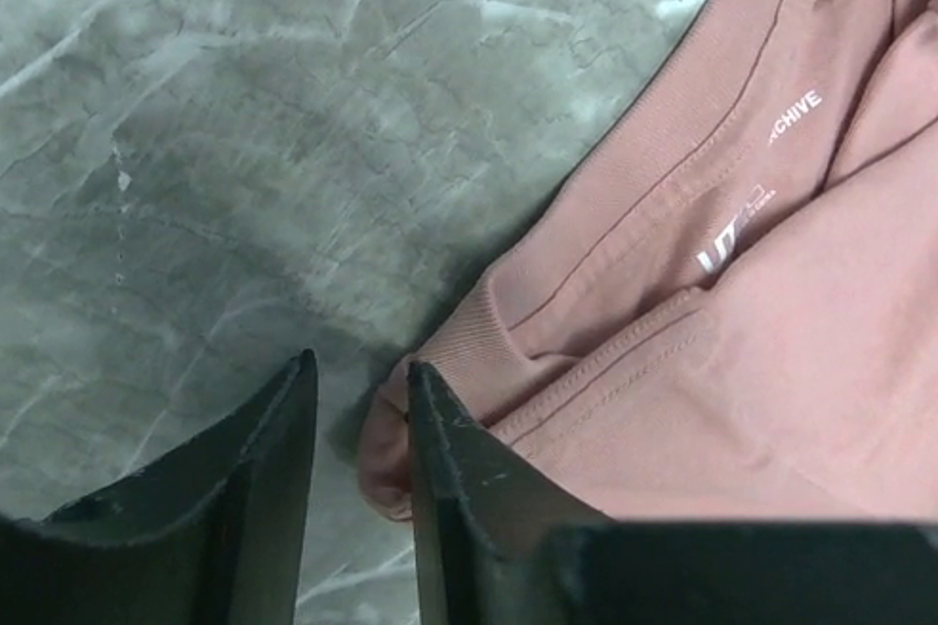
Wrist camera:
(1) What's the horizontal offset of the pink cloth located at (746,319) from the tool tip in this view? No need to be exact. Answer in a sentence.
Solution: Measured left/right from the fingertips, the pink cloth sits 92 mm right.
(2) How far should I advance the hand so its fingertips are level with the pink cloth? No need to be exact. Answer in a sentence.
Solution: In the gripper's forward direction, the gap from the tips to the pink cloth measures 29 mm.
